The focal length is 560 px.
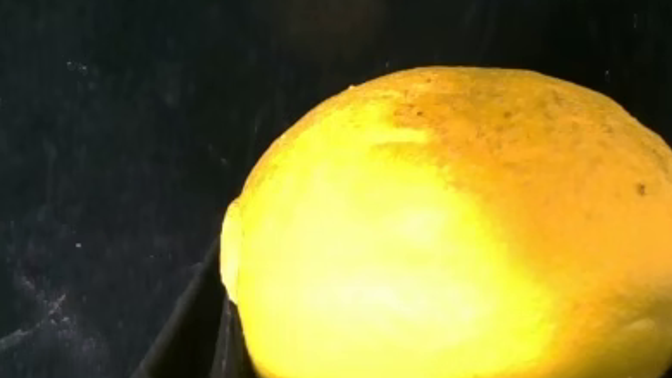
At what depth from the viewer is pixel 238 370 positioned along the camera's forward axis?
0.261ft

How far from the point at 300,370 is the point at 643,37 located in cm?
10.3

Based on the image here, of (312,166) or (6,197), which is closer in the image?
(312,166)

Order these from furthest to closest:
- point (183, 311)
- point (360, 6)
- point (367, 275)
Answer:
point (360, 6), point (183, 311), point (367, 275)

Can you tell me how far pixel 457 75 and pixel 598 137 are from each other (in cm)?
2.1

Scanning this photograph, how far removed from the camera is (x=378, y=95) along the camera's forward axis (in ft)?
0.250

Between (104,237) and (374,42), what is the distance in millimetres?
66

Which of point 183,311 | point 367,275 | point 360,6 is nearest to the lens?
point 367,275

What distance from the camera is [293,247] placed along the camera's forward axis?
0.072m

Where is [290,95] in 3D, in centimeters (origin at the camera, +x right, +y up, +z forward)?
(-0.8, 1.8, 11.3)

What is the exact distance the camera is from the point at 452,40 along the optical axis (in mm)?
113

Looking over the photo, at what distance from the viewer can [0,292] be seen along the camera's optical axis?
11.7 centimetres

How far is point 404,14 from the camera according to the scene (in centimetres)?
11.1

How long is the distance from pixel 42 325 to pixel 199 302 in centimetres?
5.0

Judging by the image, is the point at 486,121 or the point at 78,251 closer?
the point at 486,121

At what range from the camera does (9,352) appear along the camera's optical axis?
12.1cm

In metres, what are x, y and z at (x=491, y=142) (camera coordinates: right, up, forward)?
(0.019, 0.006, 0.067)

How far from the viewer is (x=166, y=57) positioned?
0.356 feet

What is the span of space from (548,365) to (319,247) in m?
0.031

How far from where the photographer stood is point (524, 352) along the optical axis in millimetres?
62

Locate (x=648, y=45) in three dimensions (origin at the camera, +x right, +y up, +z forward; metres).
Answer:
(0.070, 0.032, 0.118)

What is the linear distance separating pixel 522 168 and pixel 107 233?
0.279 feet

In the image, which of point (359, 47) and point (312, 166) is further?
point (359, 47)
